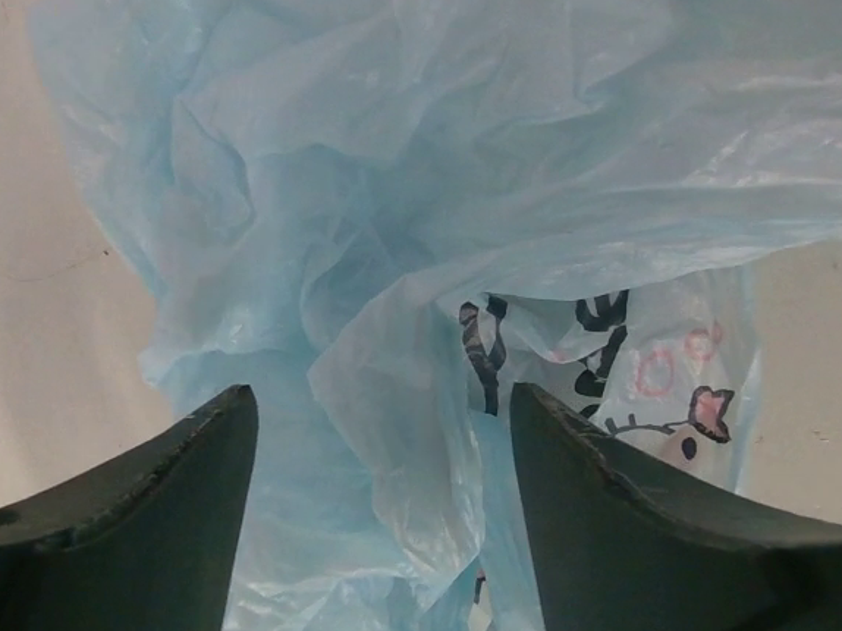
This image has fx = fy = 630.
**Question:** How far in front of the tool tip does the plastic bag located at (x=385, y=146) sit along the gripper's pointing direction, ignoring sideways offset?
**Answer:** 7 cm.

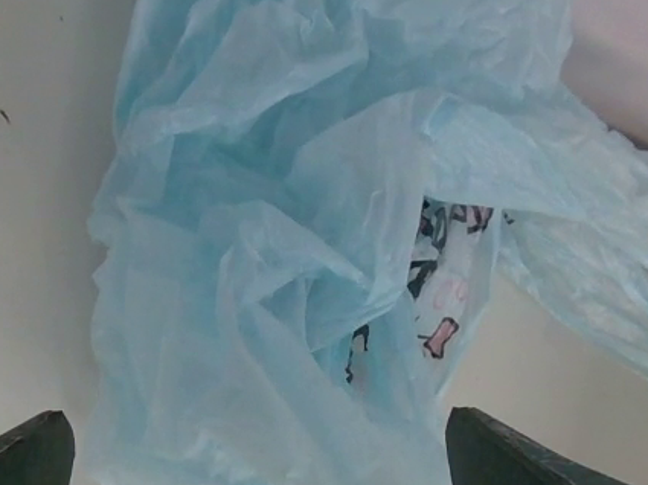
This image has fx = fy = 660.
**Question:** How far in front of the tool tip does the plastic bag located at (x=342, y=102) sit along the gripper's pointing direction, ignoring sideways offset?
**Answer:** 11 cm.

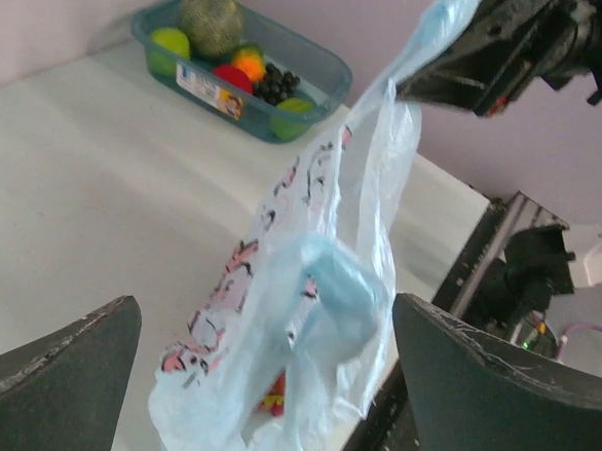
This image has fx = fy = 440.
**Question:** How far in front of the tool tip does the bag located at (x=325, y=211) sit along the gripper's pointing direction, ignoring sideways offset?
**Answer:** 13 cm.

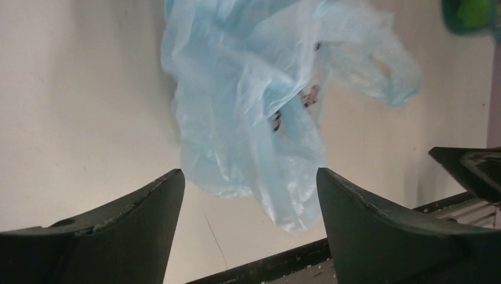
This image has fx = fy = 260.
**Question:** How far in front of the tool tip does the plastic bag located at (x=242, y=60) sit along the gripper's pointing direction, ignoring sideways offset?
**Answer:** 8 cm.

